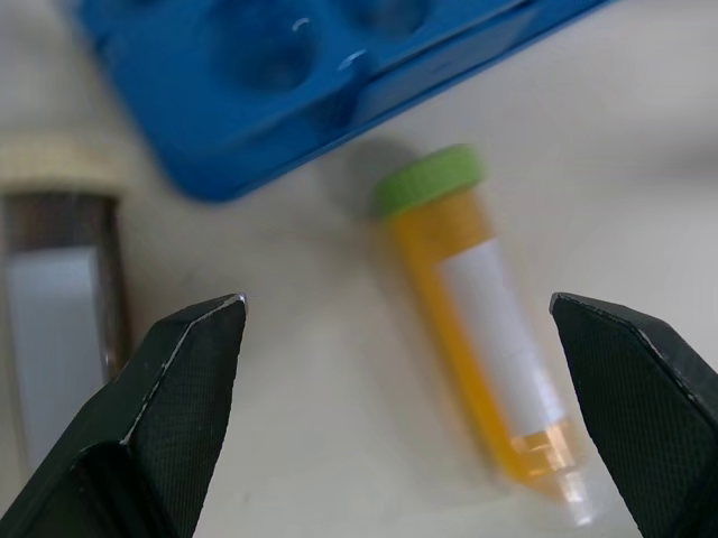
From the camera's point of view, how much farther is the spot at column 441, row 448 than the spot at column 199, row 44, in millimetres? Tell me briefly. Depth difference is 38 mm.
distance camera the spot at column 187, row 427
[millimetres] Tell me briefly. About 69 mm.
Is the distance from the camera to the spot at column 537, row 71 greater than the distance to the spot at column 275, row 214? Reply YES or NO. YES.
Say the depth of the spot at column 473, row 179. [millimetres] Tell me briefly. Maybe 140 mm.
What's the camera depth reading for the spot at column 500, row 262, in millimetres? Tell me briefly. Estimated at 145 mm.
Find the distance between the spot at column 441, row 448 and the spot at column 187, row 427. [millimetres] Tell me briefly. Best guess: 107 mm.
